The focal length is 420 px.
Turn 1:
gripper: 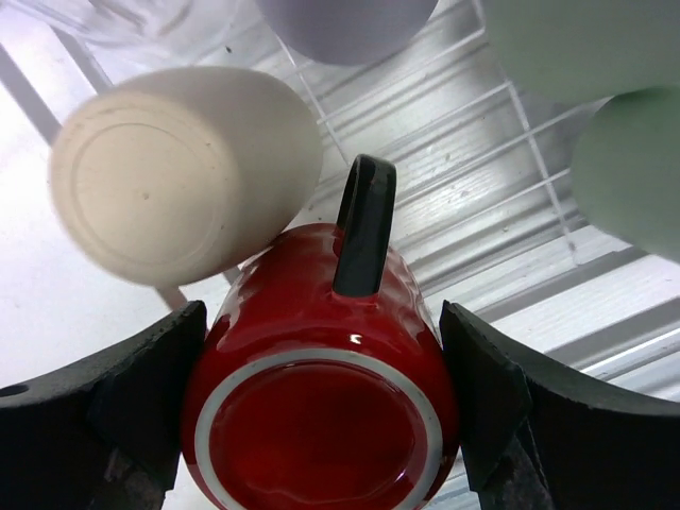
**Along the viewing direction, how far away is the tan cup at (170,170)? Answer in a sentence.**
It's roughly 4.2 inches from the lens.

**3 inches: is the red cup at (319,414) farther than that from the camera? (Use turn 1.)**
yes

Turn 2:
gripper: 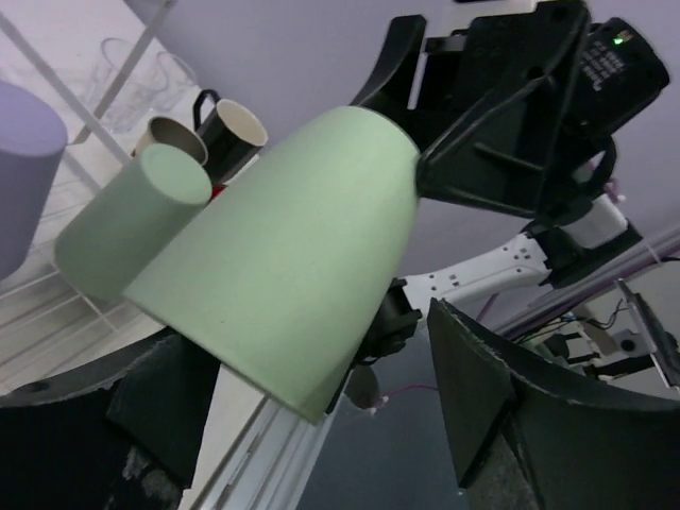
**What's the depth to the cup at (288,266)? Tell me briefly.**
4.8 inches or so.

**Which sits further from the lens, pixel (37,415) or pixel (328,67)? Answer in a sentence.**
My answer is pixel (328,67).

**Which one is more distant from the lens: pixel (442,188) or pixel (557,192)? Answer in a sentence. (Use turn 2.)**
I think pixel (557,192).

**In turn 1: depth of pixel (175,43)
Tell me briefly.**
Around 9.2 inches.

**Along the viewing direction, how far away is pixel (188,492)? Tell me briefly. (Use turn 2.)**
Roughly 14.5 inches from the viewpoint.

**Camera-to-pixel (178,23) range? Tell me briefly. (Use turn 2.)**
Estimated at 31.0 inches.

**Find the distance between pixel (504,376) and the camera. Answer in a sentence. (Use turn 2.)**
The depth is 3.1 inches.

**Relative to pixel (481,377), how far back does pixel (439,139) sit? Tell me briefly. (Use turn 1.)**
About 6.0 inches further away.

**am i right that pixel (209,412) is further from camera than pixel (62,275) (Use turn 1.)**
no

